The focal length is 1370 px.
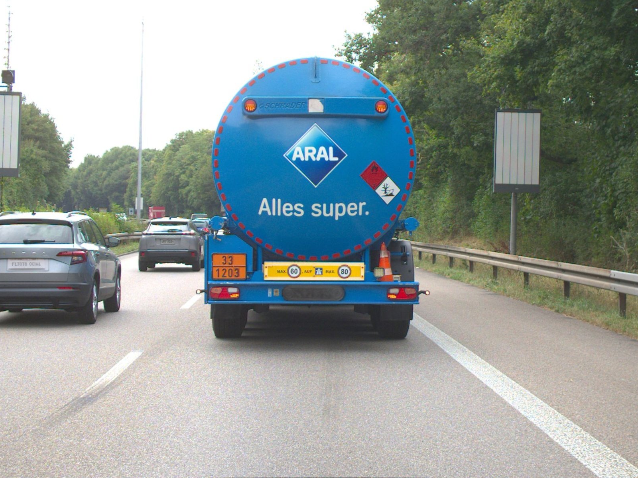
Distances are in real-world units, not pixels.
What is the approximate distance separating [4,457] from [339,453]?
2099 mm

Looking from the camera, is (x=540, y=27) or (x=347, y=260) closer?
(x=347, y=260)

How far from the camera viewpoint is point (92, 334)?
17.7m

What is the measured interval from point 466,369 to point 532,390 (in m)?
1.66

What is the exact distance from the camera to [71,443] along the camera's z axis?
8944 millimetres

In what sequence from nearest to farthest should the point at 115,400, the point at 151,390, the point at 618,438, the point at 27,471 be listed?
the point at 27,471, the point at 618,438, the point at 115,400, the point at 151,390

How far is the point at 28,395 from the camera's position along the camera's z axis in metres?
11.5

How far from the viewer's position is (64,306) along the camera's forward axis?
1795 centimetres

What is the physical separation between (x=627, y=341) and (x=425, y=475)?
387 inches

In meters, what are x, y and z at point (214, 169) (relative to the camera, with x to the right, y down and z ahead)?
(-1.15, -0.76, 15.04)

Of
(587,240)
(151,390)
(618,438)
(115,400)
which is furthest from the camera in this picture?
(587,240)

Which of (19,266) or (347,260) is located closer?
(347,260)

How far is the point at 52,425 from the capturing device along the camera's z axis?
31.9 feet

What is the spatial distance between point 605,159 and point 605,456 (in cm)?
3004

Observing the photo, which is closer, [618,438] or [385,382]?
[618,438]

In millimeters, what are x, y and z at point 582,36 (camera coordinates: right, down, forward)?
(4263, -3258, 22107)

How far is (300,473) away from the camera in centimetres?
799

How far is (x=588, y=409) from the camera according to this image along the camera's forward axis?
10.8 metres

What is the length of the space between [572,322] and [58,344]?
26.9ft

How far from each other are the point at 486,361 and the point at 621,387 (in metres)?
2.48

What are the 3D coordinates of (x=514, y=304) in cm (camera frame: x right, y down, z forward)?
(356, 119, 2485)

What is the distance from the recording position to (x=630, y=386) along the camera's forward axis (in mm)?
12349

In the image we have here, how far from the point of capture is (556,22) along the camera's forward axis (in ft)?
86.5
